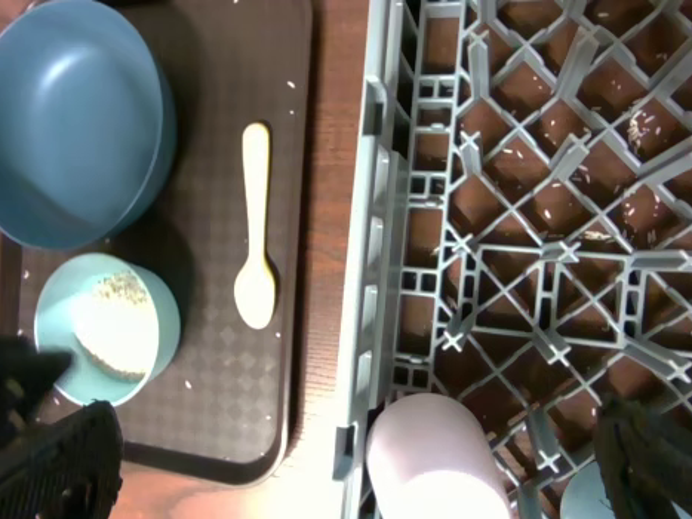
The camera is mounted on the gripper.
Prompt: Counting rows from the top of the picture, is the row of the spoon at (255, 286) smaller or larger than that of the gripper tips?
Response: Smaller.

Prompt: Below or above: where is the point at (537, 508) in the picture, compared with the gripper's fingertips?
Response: Below.

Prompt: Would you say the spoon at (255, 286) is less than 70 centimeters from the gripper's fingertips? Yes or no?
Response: Yes.

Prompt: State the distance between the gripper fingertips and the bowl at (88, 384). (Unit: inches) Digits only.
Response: 14.5

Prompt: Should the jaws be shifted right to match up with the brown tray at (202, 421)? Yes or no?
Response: No.

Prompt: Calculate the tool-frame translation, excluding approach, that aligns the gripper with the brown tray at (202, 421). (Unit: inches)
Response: left: 4.8, then down: 8.3

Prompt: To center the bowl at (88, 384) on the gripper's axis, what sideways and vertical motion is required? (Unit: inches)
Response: left: 8.4, then down: 7.1

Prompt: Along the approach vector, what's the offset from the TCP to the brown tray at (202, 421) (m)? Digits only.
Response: 0.234

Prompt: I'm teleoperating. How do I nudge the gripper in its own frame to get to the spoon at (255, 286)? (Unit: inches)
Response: left: 2.9, then down: 4.0, then forward: 10.3

